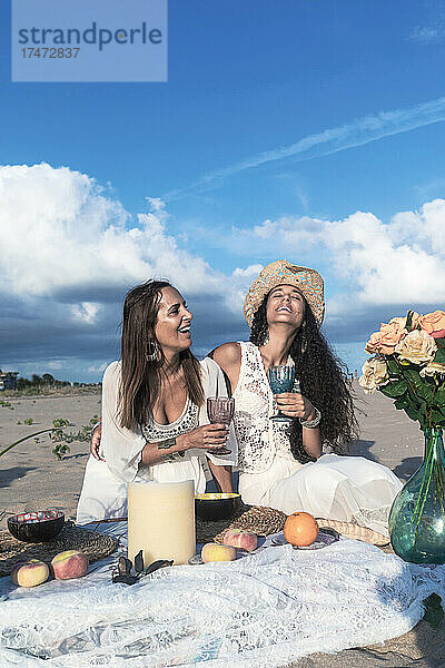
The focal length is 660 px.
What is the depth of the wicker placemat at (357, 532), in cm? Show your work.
Endpoints: (316, 520), (389, 541)
True span ~ 35.8 cm
Apparent span = sqrt((389 - 316)**2 + (541 - 520)**2) = 76 px
Distance from the camera = focal length * true span / apparent span = 660 * 35.8 / 76 = 310.9 cm
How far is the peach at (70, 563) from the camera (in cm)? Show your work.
Endpoints: (50, 565), (89, 565)
True span ~ 13.2 cm
Apparent span = 89 - 50 = 39 px
Distance from the camera = focal length * true span / apparent span = 660 * 13.2 / 39 = 223.4 cm
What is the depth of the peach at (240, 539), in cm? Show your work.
Endpoints: (223, 537), (257, 546)
True span ~ 13.5 cm
Apparent span = sqrt((257 - 223)**2 + (546 - 537)**2) = 35 px
Distance from the camera = focal length * true span / apparent span = 660 * 13.5 / 35 = 254.6 cm
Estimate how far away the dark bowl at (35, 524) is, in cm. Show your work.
Endpoints: (7, 528), (64, 522)
True span ~ 22.2 cm
Apparent span = sqrt((64 - 7)**2 + (528 - 522)**2) = 57 px
Distance from the camera = focal length * true span / apparent span = 660 * 22.2 / 57 = 257.1 cm
